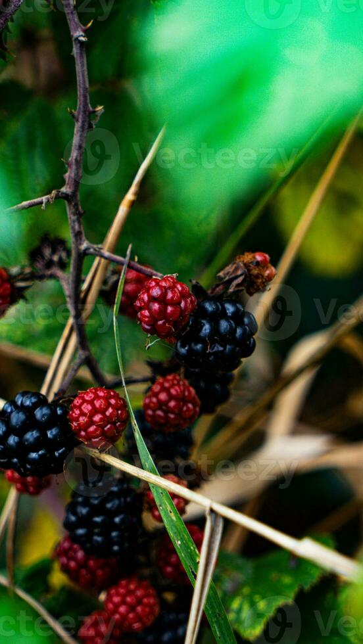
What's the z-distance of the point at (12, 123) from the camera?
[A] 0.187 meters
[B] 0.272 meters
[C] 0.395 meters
[B] 0.272 meters

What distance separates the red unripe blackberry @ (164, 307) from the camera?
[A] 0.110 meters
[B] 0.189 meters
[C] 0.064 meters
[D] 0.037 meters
[B] 0.189 meters

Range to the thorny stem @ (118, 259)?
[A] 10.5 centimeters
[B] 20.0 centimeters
[B] 20.0 centimeters

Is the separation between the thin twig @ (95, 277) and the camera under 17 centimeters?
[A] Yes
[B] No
[B] No

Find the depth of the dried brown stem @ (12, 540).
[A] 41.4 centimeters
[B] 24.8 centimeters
[B] 24.8 centimeters

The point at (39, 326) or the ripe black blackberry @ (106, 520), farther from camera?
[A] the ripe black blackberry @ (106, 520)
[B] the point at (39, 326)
[B] the point at (39, 326)

